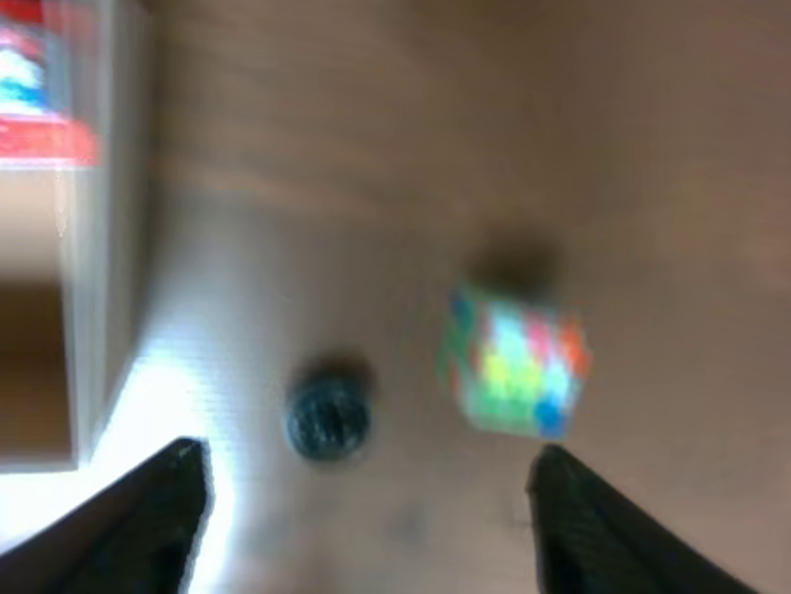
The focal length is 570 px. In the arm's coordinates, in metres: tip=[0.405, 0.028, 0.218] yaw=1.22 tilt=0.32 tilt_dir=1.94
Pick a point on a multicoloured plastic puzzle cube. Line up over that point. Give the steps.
Multicoloured plastic puzzle cube: at (516, 359)
Going straight down, the gripper lands at: (267, 252)
Gap right in the picture ≈ 0.121 m
Gap up in the picture ≈ -0.049 m
Picture right, in the arm's axes = (cos(yaw), sin(yaw)) = (cos(1.22), sin(1.22)) = (0.344, 0.939)
Picture up, in the arm's axes = (-sin(yaw), cos(yaw)) = (-0.939, 0.344)
Move = gap right · picture right + gap up · picture up = 0.121 · (0.344, 0.939) + (-0.049) · (-0.939, 0.344) = (0.088, 0.097) m
Goal = tip + move = (0.405, 0.028) + (0.088, 0.097) = (0.493, 0.125) m
Distance to move = √(0.088² + 0.097²) = 0.131 m
Lined up before the move (within 0.02 m)? 0.131 ≥ 0.02, so no
